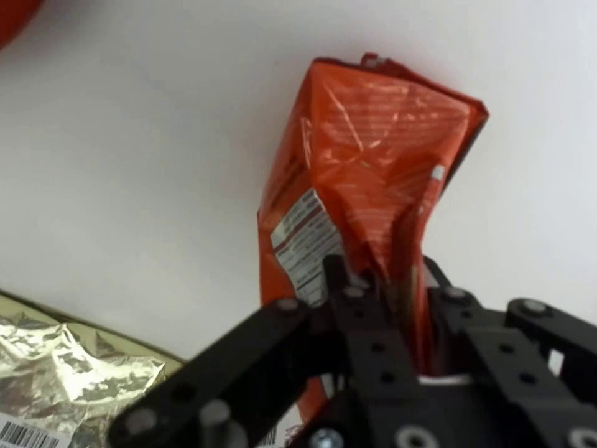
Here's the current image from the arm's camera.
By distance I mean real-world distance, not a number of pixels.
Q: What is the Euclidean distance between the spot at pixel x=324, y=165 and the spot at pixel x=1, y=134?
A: About 0.188 m
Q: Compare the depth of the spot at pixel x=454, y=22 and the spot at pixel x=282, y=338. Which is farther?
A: The spot at pixel x=454, y=22
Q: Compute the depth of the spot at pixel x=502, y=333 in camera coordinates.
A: About 0.104 m
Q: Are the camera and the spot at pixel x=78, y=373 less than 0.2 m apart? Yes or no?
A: No
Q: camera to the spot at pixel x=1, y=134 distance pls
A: About 0.238 m
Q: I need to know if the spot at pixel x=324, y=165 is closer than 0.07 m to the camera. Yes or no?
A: No
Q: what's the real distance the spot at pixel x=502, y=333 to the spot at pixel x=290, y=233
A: About 0.084 m
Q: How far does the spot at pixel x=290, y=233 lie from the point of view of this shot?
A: About 0.168 m
